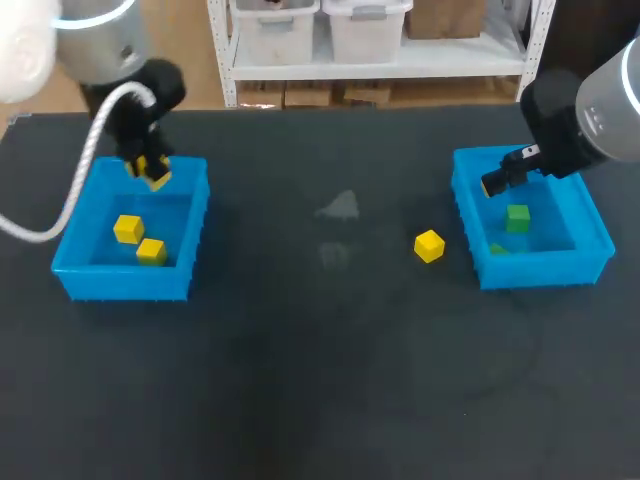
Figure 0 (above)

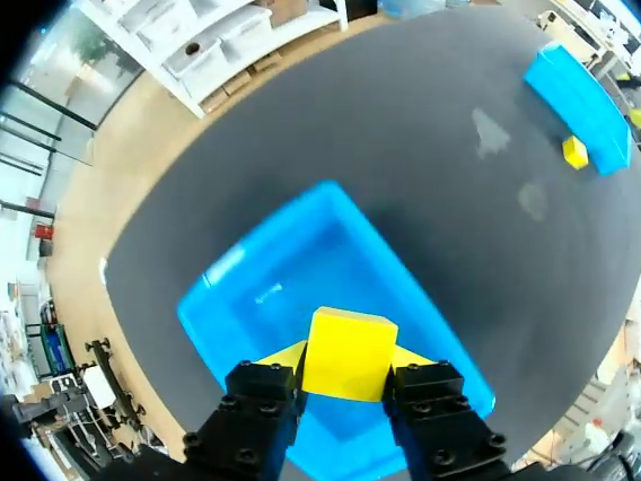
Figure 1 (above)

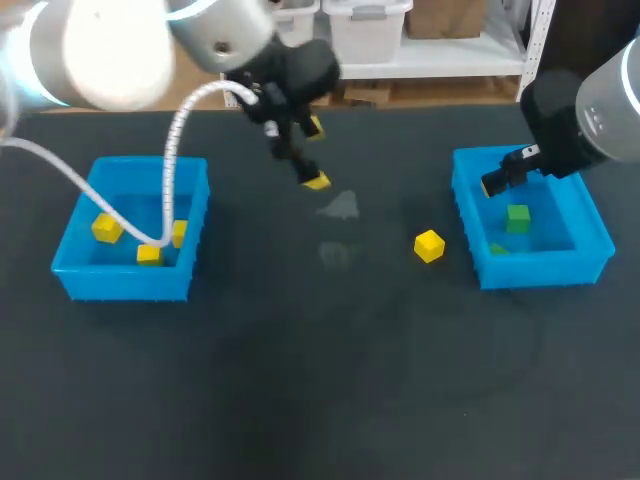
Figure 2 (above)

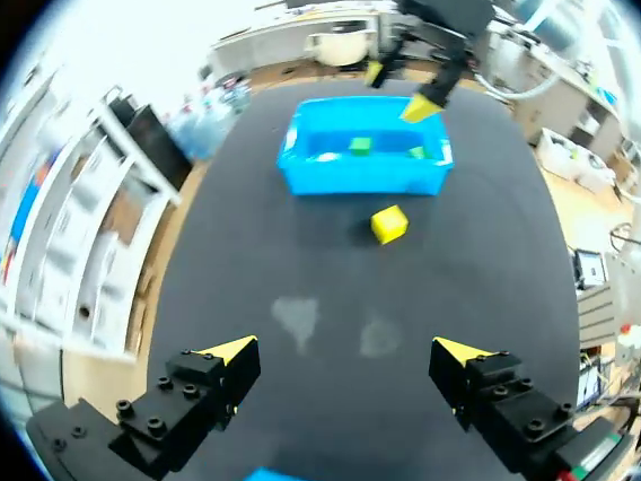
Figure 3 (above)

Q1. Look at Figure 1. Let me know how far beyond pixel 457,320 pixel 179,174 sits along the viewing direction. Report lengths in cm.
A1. 7.5 cm.

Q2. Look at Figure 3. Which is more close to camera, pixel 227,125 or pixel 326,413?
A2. Pixel 326,413.

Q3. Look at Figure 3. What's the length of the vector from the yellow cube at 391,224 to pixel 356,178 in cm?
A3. 8.2 cm.

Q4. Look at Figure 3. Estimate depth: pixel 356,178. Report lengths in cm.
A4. 31.3 cm.

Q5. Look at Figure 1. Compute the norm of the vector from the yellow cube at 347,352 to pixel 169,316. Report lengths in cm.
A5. 26.6 cm.

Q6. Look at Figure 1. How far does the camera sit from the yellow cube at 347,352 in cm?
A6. 8.8 cm.

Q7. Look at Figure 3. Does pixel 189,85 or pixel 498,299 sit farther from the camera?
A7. Pixel 189,85.

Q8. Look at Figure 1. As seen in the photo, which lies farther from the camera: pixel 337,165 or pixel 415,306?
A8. Pixel 337,165.

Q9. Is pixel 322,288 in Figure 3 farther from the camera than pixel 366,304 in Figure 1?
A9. Yes.

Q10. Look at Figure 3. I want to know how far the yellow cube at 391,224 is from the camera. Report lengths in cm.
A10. 27.8 cm.

